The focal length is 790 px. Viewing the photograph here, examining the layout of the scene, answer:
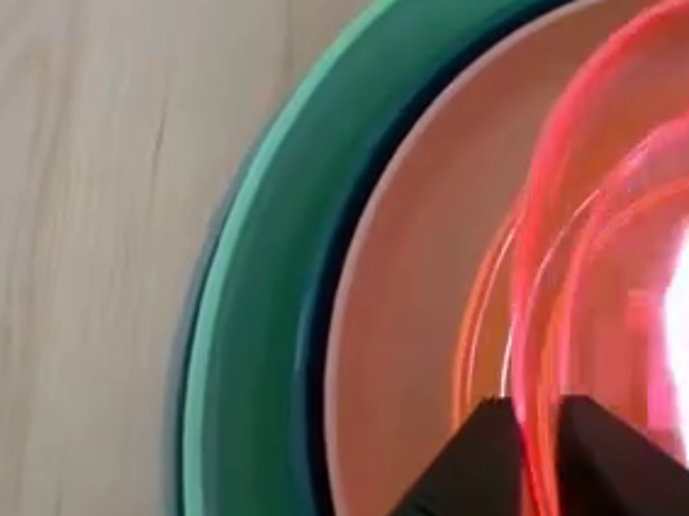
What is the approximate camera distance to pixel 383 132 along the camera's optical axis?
154mm

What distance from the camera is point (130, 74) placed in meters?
0.20

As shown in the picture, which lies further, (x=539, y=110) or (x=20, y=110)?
(x=20, y=110)

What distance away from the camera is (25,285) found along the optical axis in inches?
7.28

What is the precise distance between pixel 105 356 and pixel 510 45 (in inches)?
4.28

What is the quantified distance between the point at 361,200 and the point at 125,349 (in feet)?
0.22

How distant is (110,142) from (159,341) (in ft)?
0.16

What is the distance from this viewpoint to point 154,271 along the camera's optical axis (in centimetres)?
18.6

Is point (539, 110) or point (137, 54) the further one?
point (137, 54)

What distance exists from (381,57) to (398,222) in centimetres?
3.3

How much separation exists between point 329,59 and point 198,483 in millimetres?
81

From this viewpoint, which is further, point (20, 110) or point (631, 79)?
point (20, 110)

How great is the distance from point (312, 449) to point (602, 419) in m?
0.06

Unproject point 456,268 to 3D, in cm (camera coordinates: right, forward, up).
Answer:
(2.2, 15.5, -0.2)

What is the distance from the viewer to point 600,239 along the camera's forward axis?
0.15 meters

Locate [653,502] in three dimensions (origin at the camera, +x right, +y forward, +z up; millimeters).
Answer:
(29, 69, -23)

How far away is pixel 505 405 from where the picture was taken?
98 millimetres

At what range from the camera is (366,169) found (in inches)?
5.99

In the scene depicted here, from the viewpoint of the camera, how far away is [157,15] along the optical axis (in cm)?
20.7

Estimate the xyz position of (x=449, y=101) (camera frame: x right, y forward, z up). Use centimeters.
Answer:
(2.1, 15.7, 3.1)

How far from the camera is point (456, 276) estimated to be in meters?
0.15
